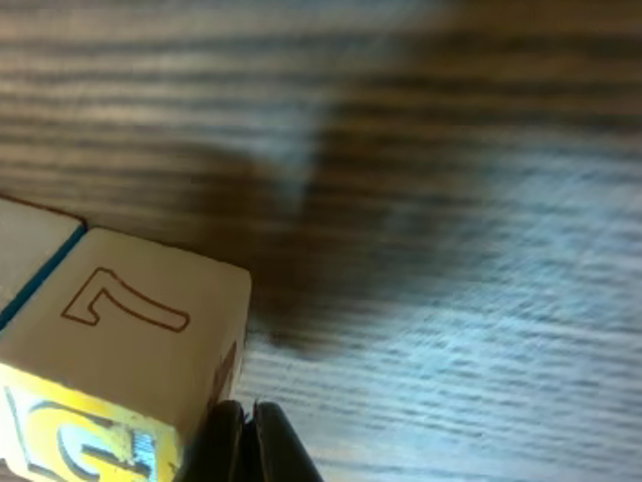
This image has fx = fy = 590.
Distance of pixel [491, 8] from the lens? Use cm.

That's 6.4 centimetres.

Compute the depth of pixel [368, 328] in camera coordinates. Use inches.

3.8 inches or so.

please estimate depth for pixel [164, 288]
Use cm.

Around 8.7 centimetres.

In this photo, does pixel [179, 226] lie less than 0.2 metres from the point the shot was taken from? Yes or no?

Yes.

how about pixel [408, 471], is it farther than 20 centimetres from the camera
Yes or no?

No.

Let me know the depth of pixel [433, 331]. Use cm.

I'd estimate 9.4 centimetres.

